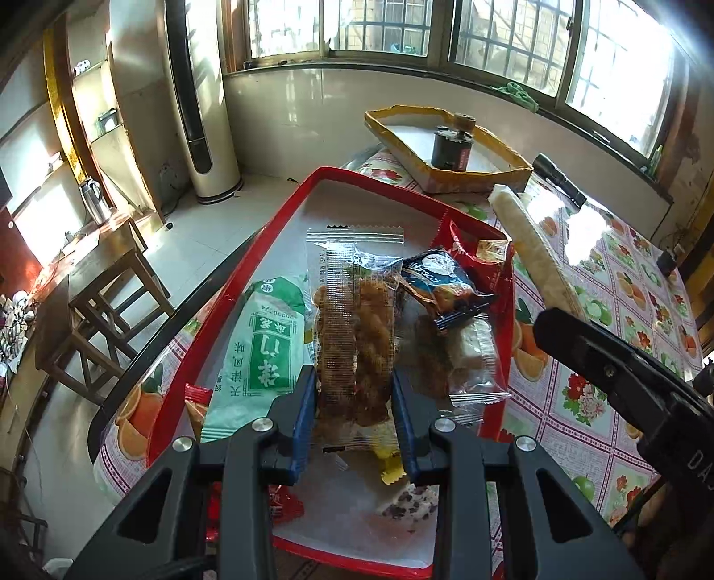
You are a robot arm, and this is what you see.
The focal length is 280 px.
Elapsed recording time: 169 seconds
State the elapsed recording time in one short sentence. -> The elapsed recording time is 169 seconds.
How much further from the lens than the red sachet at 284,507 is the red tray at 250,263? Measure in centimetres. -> 6.9
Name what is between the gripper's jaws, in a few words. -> A clear-wrapped brown snack
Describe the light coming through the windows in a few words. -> Bright, overexposed daylight
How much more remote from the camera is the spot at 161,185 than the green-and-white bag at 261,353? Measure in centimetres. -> 134.1
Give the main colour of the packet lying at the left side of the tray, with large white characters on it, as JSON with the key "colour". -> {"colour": "green"}
